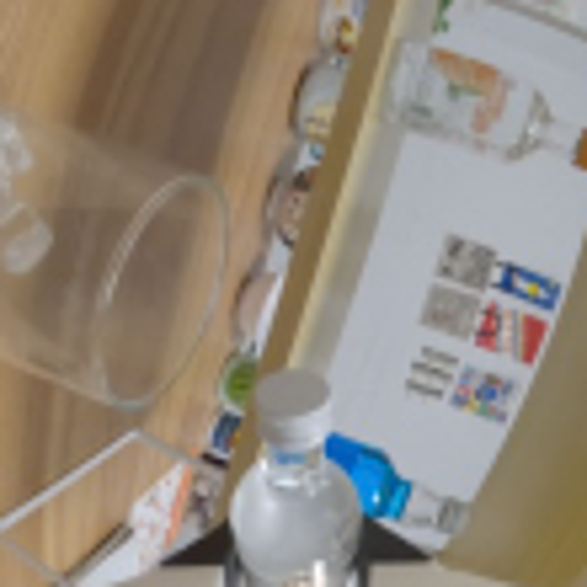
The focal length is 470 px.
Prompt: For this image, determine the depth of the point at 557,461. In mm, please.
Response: 234 millimeters

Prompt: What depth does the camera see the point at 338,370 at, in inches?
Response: 81.3 inches

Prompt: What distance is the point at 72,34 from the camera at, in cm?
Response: 19.2 centimeters

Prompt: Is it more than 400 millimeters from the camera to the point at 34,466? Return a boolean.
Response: false

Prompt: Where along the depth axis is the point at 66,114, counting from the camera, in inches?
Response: 8.5 inches

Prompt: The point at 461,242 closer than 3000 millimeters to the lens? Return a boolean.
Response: true

